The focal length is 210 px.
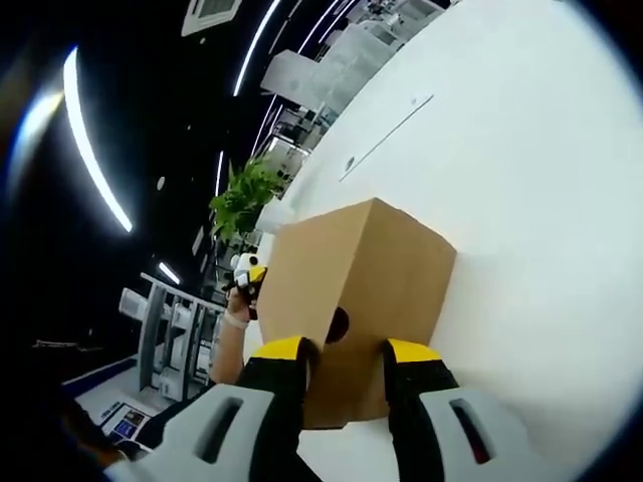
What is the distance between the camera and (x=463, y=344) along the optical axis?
0.446ft

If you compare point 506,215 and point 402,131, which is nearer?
point 506,215

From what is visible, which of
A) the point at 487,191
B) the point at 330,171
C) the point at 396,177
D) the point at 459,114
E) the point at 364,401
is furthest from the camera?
the point at 330,171

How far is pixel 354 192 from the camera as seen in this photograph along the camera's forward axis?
42.9 cm

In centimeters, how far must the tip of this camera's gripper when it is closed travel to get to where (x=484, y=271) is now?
12.1

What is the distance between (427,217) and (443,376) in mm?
193

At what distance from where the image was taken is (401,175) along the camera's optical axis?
302mm

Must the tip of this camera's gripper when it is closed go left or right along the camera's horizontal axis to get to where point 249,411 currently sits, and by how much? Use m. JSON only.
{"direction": "left", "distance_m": 0.038}

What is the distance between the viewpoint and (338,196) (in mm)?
500

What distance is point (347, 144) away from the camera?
599mm

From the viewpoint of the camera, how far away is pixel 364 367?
0.374 ft

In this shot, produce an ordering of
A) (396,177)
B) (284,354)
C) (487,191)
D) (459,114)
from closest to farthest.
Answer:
(284,354)
(487,191)
(459,114)
(396,177)

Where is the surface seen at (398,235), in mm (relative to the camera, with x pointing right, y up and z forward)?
(40, 7, 127)

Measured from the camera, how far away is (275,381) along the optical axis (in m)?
0.070

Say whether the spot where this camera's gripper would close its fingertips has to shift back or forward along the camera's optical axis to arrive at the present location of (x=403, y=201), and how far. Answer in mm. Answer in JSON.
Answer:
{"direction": "forward", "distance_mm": 149}

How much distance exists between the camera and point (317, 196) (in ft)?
2.143

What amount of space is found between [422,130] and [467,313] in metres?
0.285

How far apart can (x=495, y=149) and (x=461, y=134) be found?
2.58 inches

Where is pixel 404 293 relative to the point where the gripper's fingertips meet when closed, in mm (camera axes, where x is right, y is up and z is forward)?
(34, 25, 1)

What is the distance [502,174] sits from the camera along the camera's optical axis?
0.483 ft

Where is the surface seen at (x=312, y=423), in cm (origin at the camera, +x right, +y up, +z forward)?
(-1.4, -11.3, 10.0)

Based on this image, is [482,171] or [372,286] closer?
[372,286]

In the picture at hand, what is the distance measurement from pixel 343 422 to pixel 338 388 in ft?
0.124

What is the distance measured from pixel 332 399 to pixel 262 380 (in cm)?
6.0

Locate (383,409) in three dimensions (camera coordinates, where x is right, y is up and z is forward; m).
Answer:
(0.037, -0.125, 0.124)

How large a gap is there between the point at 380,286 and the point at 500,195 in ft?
0.482

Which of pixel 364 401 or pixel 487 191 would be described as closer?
pixel 364 401
